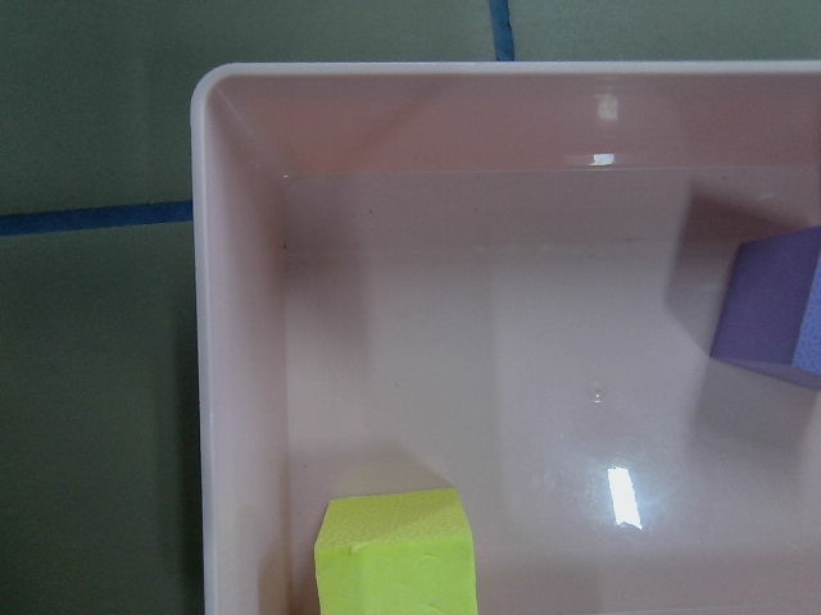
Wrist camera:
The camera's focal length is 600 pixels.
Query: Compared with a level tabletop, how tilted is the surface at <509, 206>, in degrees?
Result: About 1 deg.
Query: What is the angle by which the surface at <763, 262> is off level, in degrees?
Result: About 88 deg.
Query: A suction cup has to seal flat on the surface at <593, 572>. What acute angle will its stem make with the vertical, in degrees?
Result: About 0 deg.
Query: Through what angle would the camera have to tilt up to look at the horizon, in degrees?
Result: About 87 deg.
